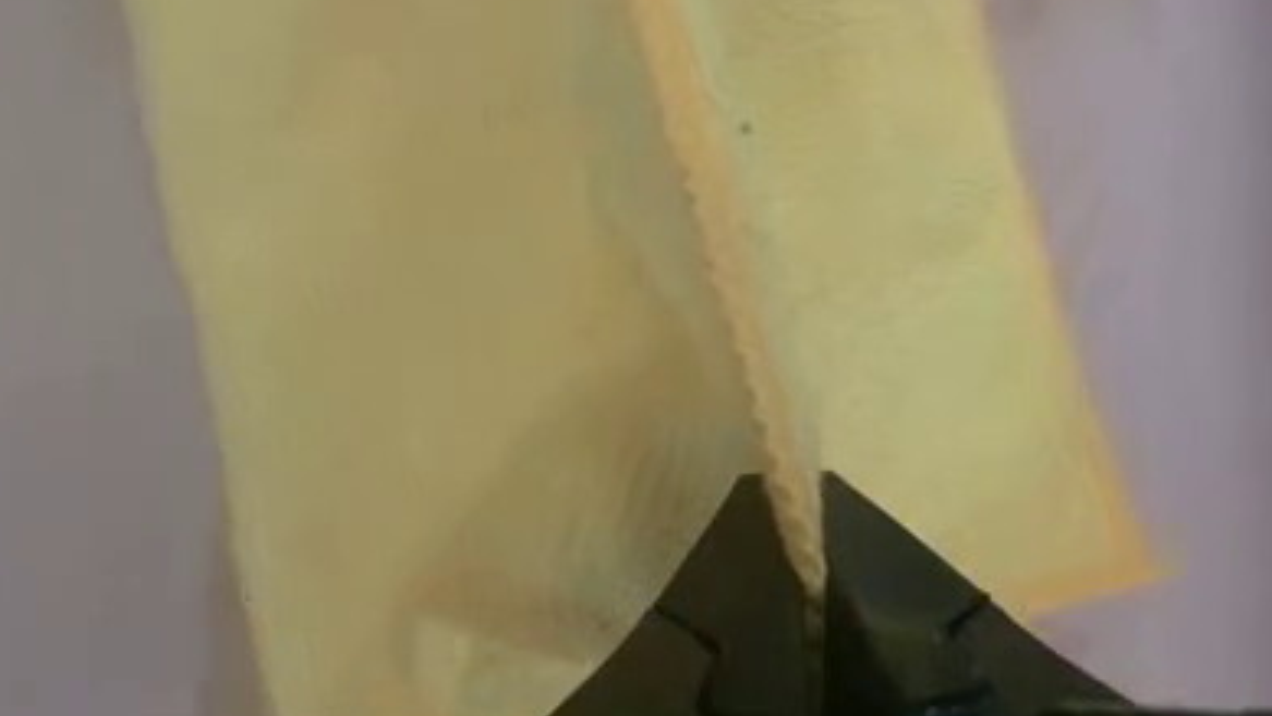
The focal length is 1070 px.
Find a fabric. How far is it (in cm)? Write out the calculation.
Pixel: (603, 223)
Edge pixels: (177, 258), (993, 87)
Size in pixels = √((993 - 177)² + (258 - 87)²) = 834 px
Real size ≈ 15.3 cm
Depth = focal length · real size / size in pixels = 1070 · 15.3 / 834 = 19.6 cm
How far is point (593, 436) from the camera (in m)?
0.17
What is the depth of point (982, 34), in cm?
21.2
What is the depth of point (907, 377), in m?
0.20
